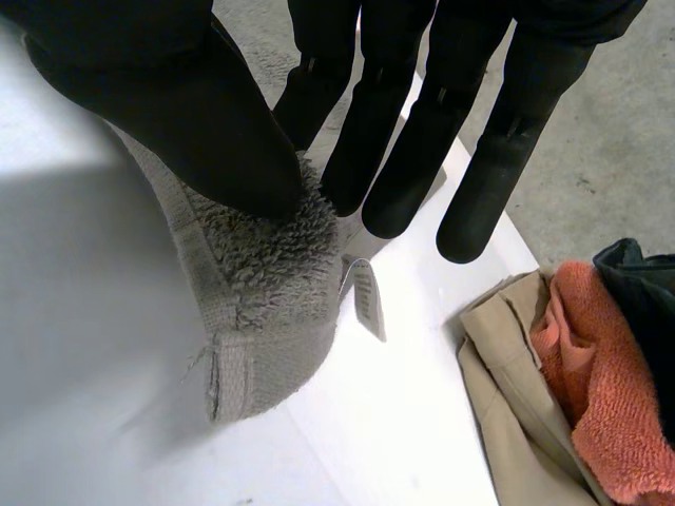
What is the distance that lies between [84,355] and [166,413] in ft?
0.095

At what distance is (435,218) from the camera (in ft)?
1.210

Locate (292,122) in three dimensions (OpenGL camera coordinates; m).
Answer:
(-0.013, 0.039, -0.129)

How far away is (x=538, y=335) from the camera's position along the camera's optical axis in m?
0.267

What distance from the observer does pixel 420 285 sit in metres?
0.288

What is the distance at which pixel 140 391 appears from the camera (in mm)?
122

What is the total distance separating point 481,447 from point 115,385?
0.214 metres

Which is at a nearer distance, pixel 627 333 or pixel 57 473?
pixel 57 473

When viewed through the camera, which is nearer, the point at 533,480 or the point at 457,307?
the point at 533,480

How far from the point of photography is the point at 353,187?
0.132m

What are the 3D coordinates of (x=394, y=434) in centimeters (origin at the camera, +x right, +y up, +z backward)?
(2.9, -8.8, -19.6)

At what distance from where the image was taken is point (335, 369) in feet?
0.617

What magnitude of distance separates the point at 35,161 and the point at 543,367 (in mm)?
281

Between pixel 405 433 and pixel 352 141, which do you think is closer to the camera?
pixel 352 141

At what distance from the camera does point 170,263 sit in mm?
151

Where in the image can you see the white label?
(364, 300)

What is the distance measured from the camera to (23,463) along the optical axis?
96 millimetres

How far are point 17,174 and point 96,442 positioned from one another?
0.272 ft
